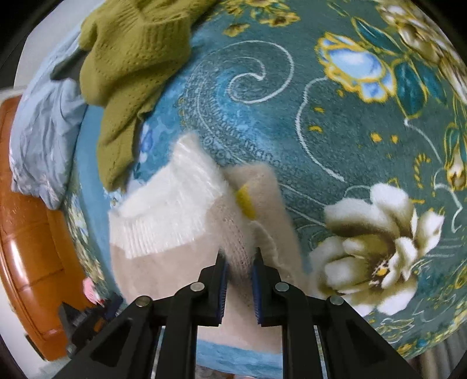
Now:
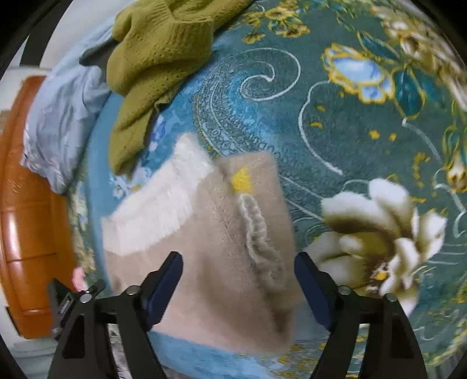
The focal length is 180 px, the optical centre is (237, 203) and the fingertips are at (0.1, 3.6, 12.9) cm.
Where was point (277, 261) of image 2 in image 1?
[286, 267]
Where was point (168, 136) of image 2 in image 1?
[157, 146]
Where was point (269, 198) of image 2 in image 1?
[273, 211]
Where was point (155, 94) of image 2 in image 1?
[136, 103]
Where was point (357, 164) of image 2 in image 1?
[359, 169]
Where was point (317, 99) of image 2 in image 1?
[314, 100]
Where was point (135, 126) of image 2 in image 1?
[121, 139]
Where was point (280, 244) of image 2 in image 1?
[286, 253]
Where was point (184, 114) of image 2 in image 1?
[171, 121]
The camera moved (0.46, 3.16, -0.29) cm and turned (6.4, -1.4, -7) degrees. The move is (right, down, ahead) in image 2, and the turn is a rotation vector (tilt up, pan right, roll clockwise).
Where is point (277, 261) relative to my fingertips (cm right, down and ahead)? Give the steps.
In image 1: (286, 267)
Lens distortion: too large to triangulate
Depth: about 15.3 cm
Right of the camera: about 3.6 cm
Down from the camera: about 5.2 cm
From the fingertips = (right, down, depth) - fingertips = (3.6, 5.2, 15.3) - (0.1, 3.6, 12.9) = (3.5, 1.6, 2.4) cm
Between the fingers? no
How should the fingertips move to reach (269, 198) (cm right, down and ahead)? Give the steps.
In image 1: (273, 211)
Lens distortion: small
With the camera's turn undone = (273, 211) rotated by (-6.4, 1.4, 7) degrees = (276, 236)
Disparity in y = 236 - 198 = 38 px
Pixels from centre = 236 - 203 = 33 px
Depth = (focal length * move down - pixels from centre * move ahead) / disparity = (180 * 3.16 - 33 * (-0.29)) / 38 = (568.8 - (-9.57)) / 38 = 578.37 / 38 = 15.2 cm
Right of the camera = (x - centre x) * depth / focal length = (269 - 237) * 15.2 / 180 = 2.7 cm
Down from the camera = (y - centre y) * depth / focal length = (198 - 203) * 15.2 / 180 = -0.4 cm
From the fingertips = (right, down, depth) - fingertips = (2.7, -0.4, 15.2) - (0.1, 3.6, 12.9) = (2.6, -4.0, 2.3) cm
Between the fingers? no
